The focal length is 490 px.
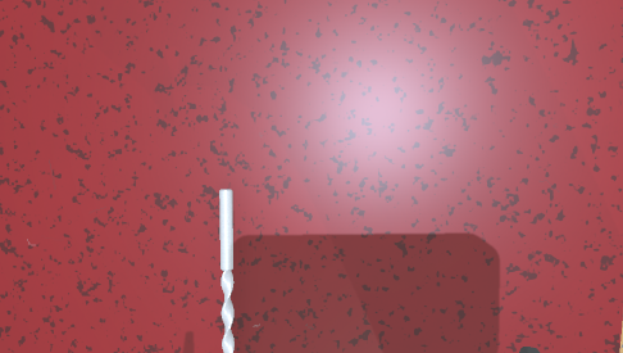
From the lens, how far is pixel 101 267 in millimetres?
209

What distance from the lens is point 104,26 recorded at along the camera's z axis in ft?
0.682

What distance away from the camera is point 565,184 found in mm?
186

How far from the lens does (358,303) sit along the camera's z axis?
196 millimetres

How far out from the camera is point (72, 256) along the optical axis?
0.210 metres

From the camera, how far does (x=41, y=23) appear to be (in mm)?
211

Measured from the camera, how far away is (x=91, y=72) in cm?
20.9
